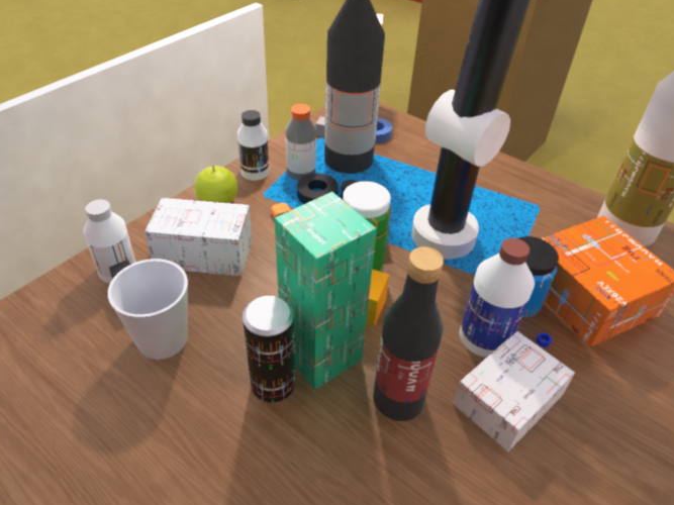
As seen in the photo, which lies farther from the camera: the bottle at (497, 299) or pixel (106, 272)?
Answer:
pixel (106, 272)
Pixel (245, 218) is how far from the bottle at (497, 299) in millimeters? Number only.
Answer:
353
what is distance of the cup at (152, 296) to the camera
Report lengths in millimeters. Number only.
Answer:
716
distance camera the box at (325, 283)
Report lengths in millimeters. Number only.
Answer:
561
